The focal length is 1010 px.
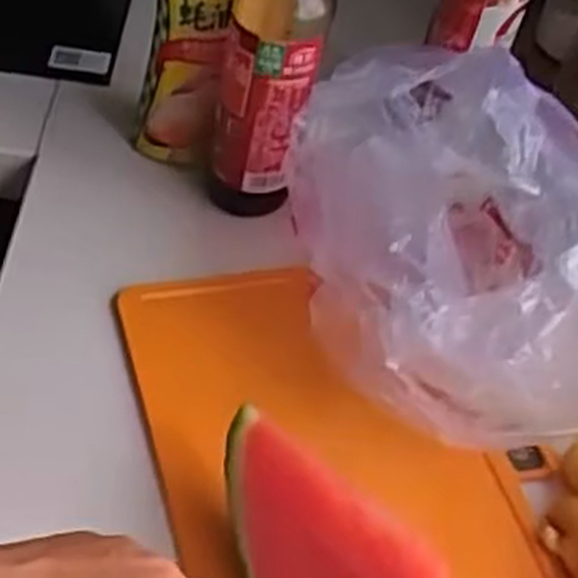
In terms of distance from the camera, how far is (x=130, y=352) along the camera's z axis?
2.115 feet

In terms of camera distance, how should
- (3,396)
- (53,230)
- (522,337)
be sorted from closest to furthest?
1. (522,337)
2. (3,396)
3. (53,230)

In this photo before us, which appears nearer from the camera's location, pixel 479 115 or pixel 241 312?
pixel 479 115

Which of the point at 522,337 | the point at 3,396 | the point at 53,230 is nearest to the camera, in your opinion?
the point at 522,337

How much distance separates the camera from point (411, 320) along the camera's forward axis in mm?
545

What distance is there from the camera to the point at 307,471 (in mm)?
498

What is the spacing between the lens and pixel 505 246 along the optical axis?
0.668m

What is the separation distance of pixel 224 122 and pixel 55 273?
0.155 m

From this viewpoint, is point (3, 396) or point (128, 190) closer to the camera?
point (3, 396)

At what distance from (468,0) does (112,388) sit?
36.6 cm

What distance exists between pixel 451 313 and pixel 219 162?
0.224 m

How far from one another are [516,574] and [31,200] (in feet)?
1.316

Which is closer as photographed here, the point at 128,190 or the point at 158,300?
the point at 158,300

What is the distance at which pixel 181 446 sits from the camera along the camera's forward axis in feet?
2.058

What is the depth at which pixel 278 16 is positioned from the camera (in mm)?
649

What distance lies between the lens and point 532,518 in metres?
0.609

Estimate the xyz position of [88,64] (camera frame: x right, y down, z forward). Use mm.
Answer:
(-164, -184, 816)

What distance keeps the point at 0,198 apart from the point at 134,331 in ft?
0.672

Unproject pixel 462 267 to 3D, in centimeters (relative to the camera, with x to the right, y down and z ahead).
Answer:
(10.6, -1.3, 64.4)

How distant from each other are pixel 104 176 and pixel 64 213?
51 millimetres

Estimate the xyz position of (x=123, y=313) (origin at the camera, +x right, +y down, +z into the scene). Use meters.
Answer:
(-0.107, 0.016, 0.648)

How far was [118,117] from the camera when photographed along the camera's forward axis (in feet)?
2.558

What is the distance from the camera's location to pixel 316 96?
0.668 meters
